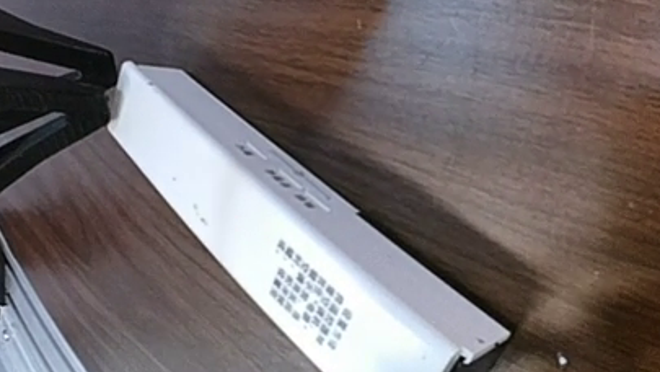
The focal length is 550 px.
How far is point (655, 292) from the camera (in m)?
0.096
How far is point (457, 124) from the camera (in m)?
0.128
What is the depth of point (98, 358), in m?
0.266
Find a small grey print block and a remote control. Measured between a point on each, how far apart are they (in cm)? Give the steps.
Small grey print block: at (312, 299), depth ≈ 12.2 cm
Remote control: at (245, 214), depth ≈ 13.8 cm
Difference across the image ≈ 2.5 cm
Depth difference = 13.8 − 12.2 = 1.6 cm
Straight-line distance = √(difference across the image² + depth difference²) = √(2.5² + 1.6²) = 3.0 cm
